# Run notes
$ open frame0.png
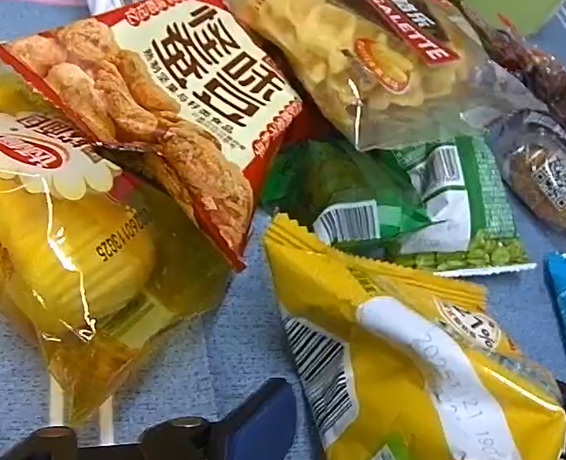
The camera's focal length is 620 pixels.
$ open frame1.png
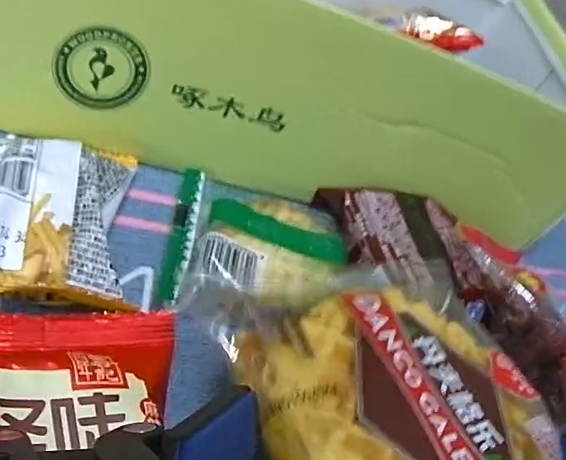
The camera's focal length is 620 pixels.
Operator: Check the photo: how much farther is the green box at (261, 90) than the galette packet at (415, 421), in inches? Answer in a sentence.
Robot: From the viewpoint, the green box at (261, 90) is farther than the galette packet at (415, 421) by approximately 3.1 inches.
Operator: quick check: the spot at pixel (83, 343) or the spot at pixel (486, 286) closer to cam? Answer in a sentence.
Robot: Comparing how far the spot at pixel (83, 343) and the spot at pixel (486, 286) are from the camera, the nearer is the spot at pixel (83, 343).
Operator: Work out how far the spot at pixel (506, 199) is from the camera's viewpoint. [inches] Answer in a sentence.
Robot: Along the camera's viewing axis, the spot at pixel (506, 199) is 10.8 inches out.
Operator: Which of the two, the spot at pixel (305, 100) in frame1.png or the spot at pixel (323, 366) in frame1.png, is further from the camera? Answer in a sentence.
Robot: From the camera's viewpoint, the farther of the spot at pixel (305, 100) in frame1.png and the spot at pixel (323, 366) in frame1.png is the spot at pixel (305, 100) in frame1.png.
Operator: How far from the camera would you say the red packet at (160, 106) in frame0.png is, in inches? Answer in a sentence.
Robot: In camera coordinates, the red packet at (160, 106) in frame0.png has a depth of 6.2 inches.
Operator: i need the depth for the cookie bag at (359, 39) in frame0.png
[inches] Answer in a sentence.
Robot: From where the picture was taken, the cookie bag at (359, 39) in frame0.png is about 7.6 inches away.
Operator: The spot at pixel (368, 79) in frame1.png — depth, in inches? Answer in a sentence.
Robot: The camera sees the spot at pixel (368, 79) in frame1.png at a depth of 8.7 inches.
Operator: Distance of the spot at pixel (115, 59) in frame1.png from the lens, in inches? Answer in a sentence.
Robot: The photo places the spot at pixel (115, 59) in frame1.png at a depth of 8.2 inches.
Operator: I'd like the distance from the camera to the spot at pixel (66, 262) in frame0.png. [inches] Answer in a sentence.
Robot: The range from the camera to the spot at pixel (66, 262) in frame0.png is 5.1 inches.
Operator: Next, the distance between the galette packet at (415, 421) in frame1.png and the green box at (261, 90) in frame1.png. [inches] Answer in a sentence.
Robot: The 3D distance between the galette packet at (415, 421) in frame1.png and the green box at (261, 90) in frame1.png comes to 5.2 inches.
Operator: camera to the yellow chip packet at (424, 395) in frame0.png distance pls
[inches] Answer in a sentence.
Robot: The yellow chip packet at (424, 395) in frame0.png has a depth from the camera of 4.8 inches.
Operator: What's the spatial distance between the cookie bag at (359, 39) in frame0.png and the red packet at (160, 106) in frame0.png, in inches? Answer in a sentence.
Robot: The distance from the cookie bag at (359, 39) in frame0.png to the red packet at (160, 106) in frame0.png is 2.8 inches.
